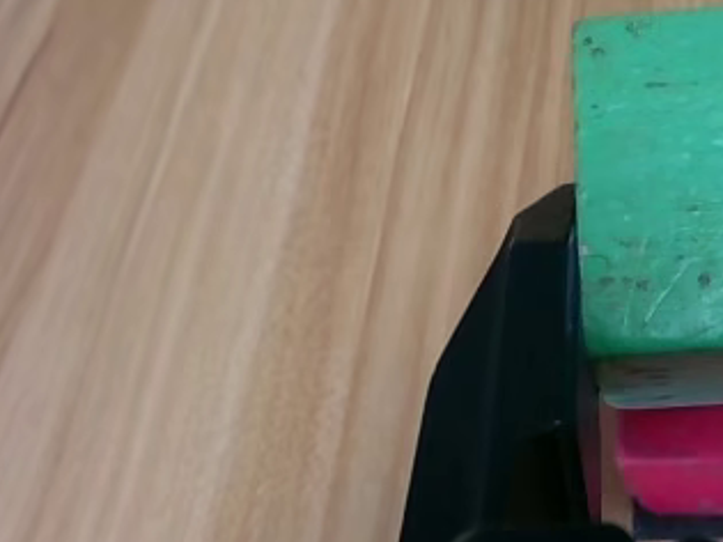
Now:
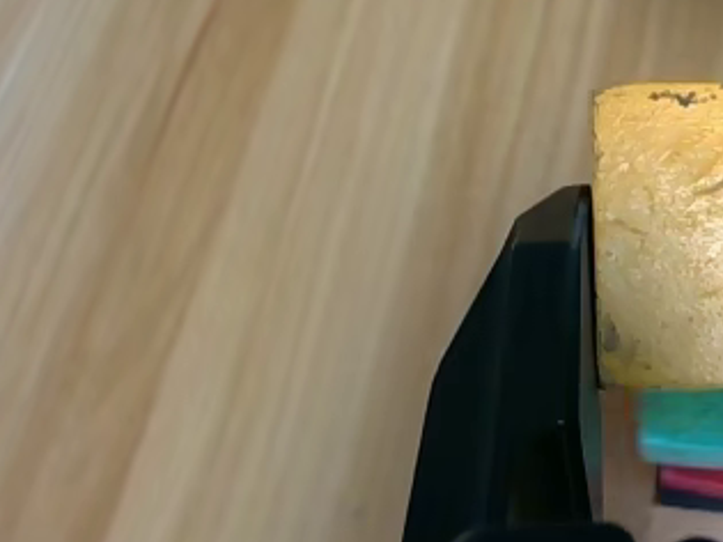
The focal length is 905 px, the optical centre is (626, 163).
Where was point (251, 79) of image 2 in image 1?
[90, 101]
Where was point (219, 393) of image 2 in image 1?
[30, 485]
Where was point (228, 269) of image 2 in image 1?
[51, 324]
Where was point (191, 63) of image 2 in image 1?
[20, 95]
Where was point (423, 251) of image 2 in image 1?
[300, 262]
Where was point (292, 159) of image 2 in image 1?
[137, 181]
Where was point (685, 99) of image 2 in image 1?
moved
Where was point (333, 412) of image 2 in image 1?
[184, 485]
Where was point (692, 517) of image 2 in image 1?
out of view
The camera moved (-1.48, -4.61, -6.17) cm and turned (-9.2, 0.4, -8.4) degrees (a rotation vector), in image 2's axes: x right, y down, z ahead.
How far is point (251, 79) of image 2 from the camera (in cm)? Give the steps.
In image 1: (90, 101)
Lens distortion: small
Without the rotation = (90, 101) rotated by (9.2, -0.4, 8.4) degrees = (91, -130)
Parallax in y = -130 - 79 = -209 px
Pixels from centre = -130 - 163 = -293 px
Depth = (focal length * move down - pixels from centre * move ahead) / parallax = (905 * (-4.61) - (-293) * (-6.17)) / (-209) = (-4172.05 - 1807.81) / (-209) = -5979.86 / (-209) = 28.6 cm
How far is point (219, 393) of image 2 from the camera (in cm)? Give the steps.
In image 1: (30, 485)
Lens distortion: too large to triangulate
Depth by eye ~ 24.5 cm
